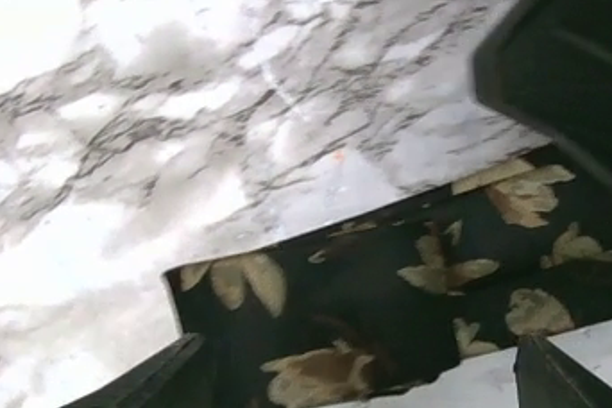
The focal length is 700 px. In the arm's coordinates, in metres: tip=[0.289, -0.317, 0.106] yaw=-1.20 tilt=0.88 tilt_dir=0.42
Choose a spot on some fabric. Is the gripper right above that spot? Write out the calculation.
Fabric: pixel (360, 308)
Where the gripper would land: (379, 333)
Offset right in the image ≈ -0.005 m
Offset up in the image ≈ 0.006 m
Image right, in the arm's axes = (cos(yaw), sin(yaw)) = (cos(-1.20), sin(-1.20)) = (0.362, -0.932)
Image up, in the arm's axes = (-sin(yaw), cos(yaw)) = (0.932, 0.362)
Move = offset right × image right + offset up × image up = -0.005 × (0.362, -0.932) + 0.006 × (0.932, 0.362) = (0.004, 0.007) m
New position = tip + move = (0.289, -0.317) + (0.004, 0.007) = (0.293, -0.310) m
Distance to move = √(0.004² + 0.007²) = 0.008 m
Lined up (within 0.02 m)? 0.008 < 0.02, so yes
